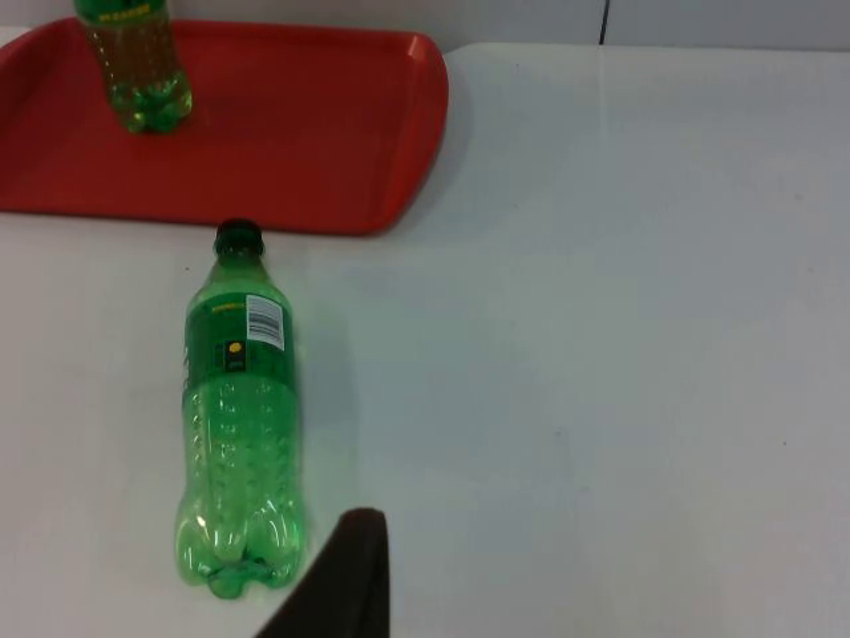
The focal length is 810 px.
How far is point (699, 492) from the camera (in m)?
0.440
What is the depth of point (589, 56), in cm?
72.2
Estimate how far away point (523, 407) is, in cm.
47.8
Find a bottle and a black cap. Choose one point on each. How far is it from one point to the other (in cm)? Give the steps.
Bottle: pixel (241, 534), depth ≈ 38.6 cm
Black cap: pixel (241, 235), depth ≈ 51.7 cm
Gap in the image plane ≈ 16.2 cm
Depth gap = 51.7 − 38.6 = 13.1 cm
Total distance = √(gap in the image plane² + depth gap²) = √(16.2² + 13.1²) = 20.8 cm
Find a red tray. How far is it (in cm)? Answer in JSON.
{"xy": [311, 133], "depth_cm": 64.9}
